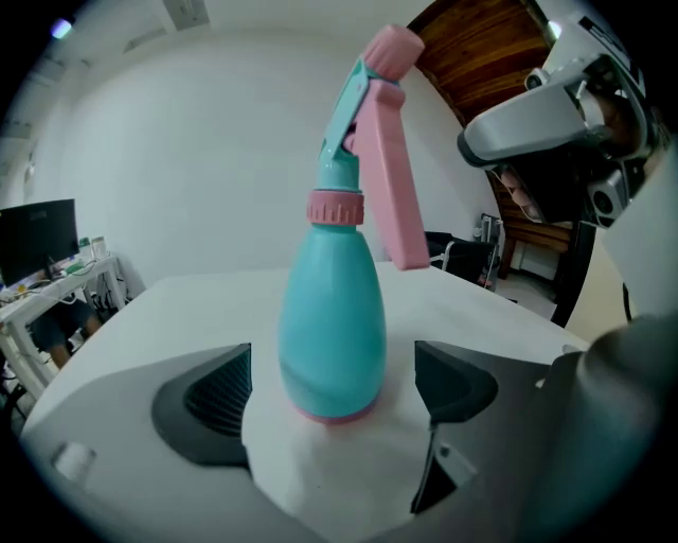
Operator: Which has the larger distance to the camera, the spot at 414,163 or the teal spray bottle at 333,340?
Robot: The spot at 414,163
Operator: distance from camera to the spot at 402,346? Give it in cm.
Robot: 16.8 cm
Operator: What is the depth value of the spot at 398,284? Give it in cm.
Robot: 34.0 cm
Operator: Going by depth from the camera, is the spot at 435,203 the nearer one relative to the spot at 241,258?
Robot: No
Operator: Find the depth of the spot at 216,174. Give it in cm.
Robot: 75.9 cm
